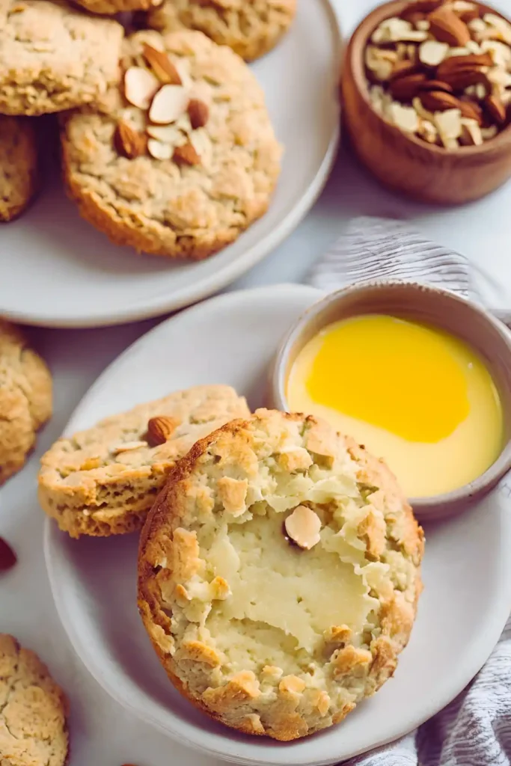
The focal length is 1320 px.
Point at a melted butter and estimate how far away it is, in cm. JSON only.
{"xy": [404, 399], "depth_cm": 41.0}
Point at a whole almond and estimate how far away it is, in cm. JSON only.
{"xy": [464, 63], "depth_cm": 41.8}
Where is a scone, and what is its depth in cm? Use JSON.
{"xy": [279, 574], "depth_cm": 35.8}
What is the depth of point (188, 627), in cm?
35.2
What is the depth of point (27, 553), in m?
0.417
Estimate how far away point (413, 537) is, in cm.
36.5
